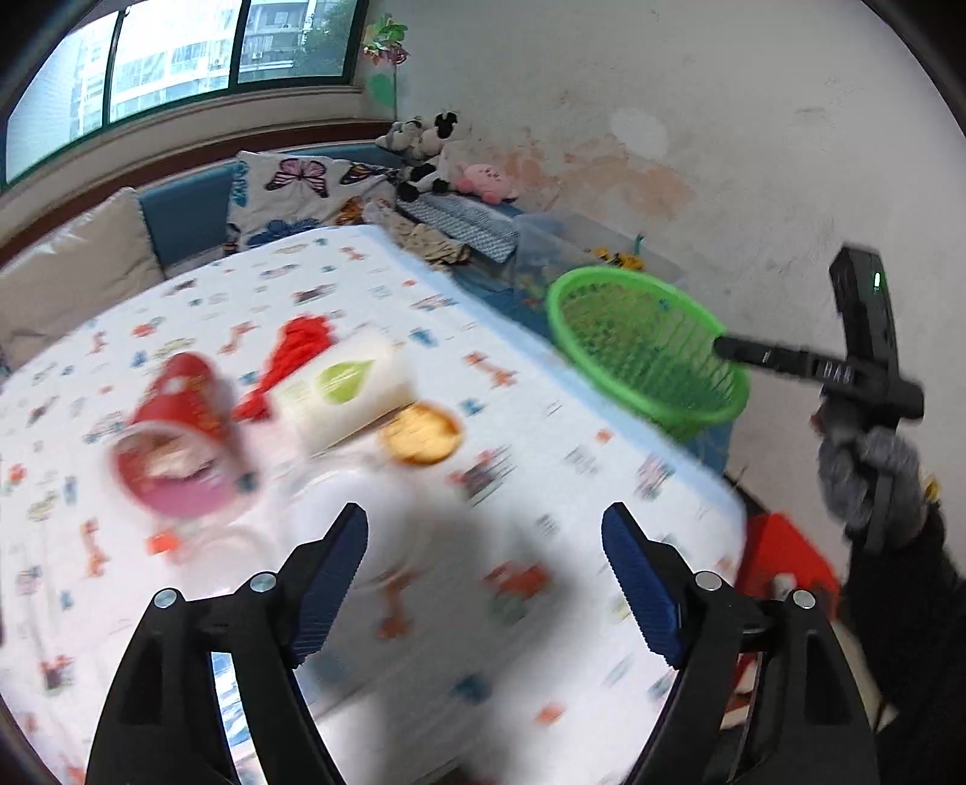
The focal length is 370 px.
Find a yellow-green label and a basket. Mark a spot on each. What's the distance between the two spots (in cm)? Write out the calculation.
Yellow-green label: at (340, 383), depth ≈ 21.4 cm
Basket: at (635, 333), depth ≈ 53.4 cm
Gap across the image ≈ 34.0 cm
Depth gap = 53.4 - 21.4 = 32.0 cm
Distance = sqrt(gap across the image^2 + depth gap^2) = sqrt(34.0^2 + 32.0^2) = 46.7 cm
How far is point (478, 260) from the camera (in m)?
1.129
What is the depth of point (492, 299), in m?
1.022
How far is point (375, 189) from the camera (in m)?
1.075
